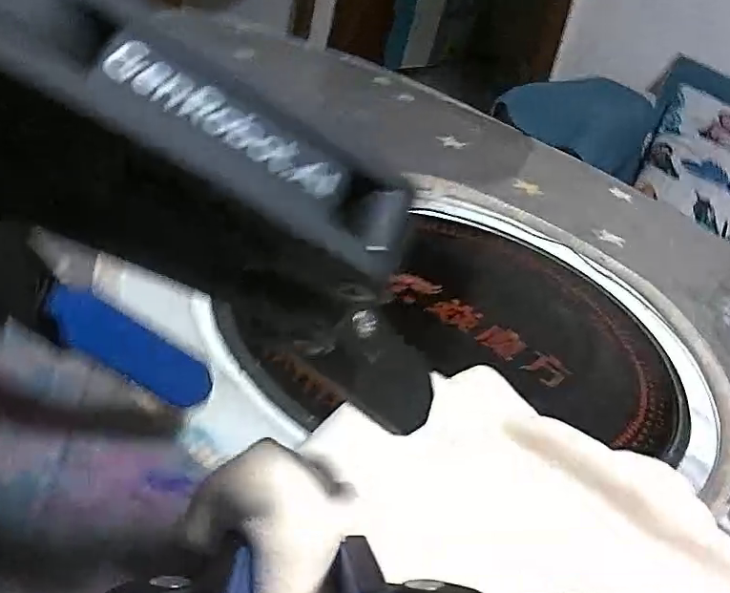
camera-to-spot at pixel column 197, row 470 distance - 217 millimetres
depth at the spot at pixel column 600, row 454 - 238 millimetres
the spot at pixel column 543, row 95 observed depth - 1472 millimetres
